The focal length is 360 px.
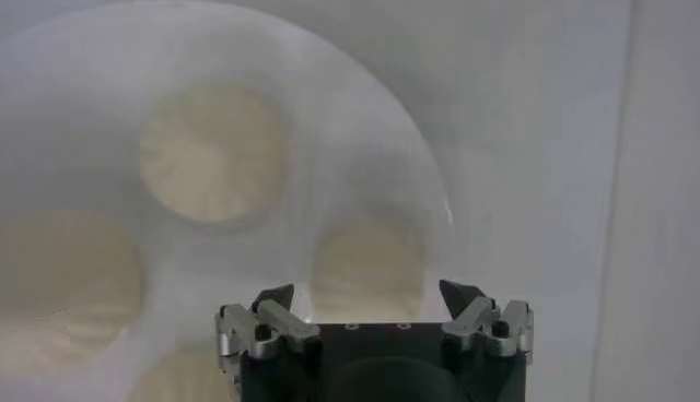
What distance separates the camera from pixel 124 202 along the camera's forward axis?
0.204 meters

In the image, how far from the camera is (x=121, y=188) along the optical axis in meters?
0.203

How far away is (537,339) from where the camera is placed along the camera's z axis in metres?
0.321

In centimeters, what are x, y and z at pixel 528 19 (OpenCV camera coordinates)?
(15.2, -16.2, 30.7)

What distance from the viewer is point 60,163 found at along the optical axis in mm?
191

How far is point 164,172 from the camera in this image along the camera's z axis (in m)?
0.210

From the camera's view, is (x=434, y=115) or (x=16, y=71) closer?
(x=16, y=71)

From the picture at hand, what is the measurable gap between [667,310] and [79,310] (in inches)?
18.91

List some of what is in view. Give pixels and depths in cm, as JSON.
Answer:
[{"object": "buns", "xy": [212, 153], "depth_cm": 21.8}]

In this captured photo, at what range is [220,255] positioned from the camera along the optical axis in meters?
0.223

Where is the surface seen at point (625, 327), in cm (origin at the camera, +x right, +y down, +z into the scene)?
(25.7, 11.3, 33.6)

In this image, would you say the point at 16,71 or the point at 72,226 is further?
the point at 72,226

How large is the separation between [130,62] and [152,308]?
13.9 centimetres

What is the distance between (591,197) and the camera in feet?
1.106

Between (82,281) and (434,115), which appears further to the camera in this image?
(434,115)

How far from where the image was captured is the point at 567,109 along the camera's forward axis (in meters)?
0.324

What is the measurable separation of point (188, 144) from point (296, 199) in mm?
73

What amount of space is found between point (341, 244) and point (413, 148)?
0.081m
